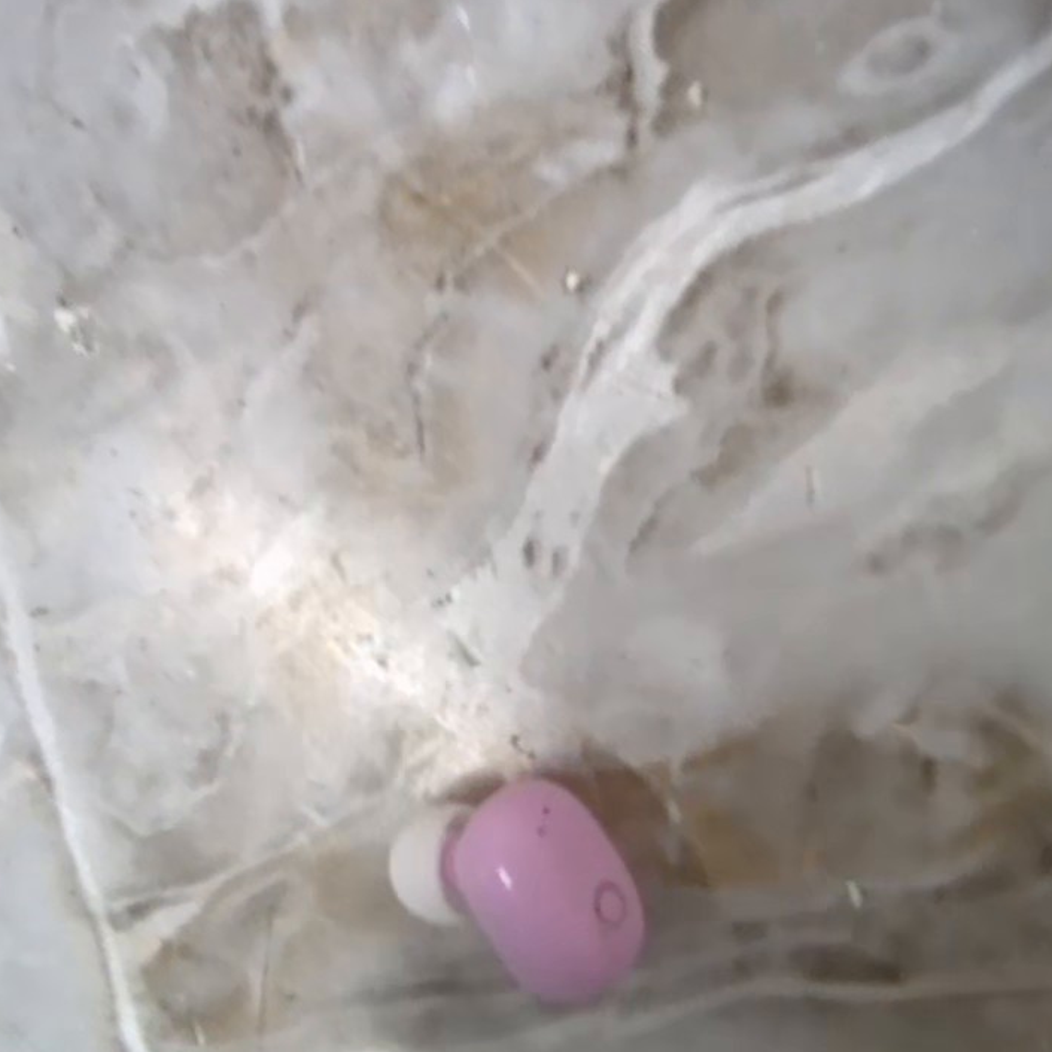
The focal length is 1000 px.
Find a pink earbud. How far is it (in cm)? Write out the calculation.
Location: (516, 862)
Edges: (432, 811), (638, 953)
Size in the image = sqrt((638 - 432)^2 + (953 - 811)^2) = 250 px
Real size ≈ 2.7 cm
Depth = focal length * real size / size in the image = 1000 * 2.7 / 250 = 10.8 cm
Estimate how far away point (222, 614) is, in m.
0.12
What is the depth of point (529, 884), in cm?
10.0
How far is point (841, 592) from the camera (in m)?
0.10
